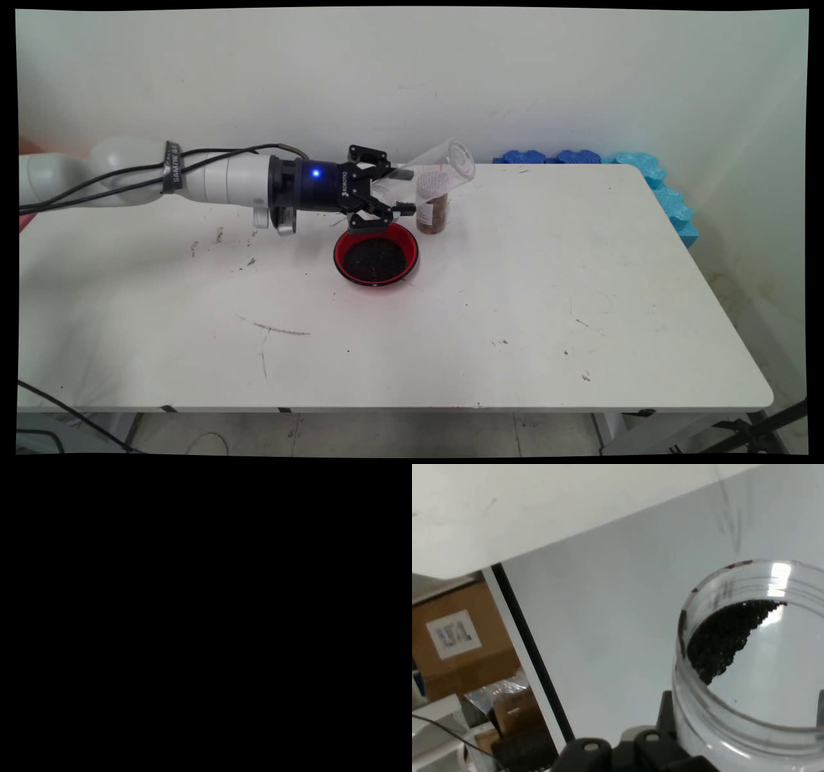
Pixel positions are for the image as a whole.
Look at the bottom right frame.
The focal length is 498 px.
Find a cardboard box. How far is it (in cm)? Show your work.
Pixel: (461, 642)
Edge pixels: (442, 596), (476, 688)
Span in pixels = sqrt((476 - 442)^2 + (688 - 596)^2) = 98 px
True span: about 22.4 cm
Distance = focal length * true span / span in pixels = 498 * 22.4 / 98 = 113.8 cm
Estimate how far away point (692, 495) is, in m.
1.026
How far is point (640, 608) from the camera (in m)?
1.043
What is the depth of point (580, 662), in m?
1.058
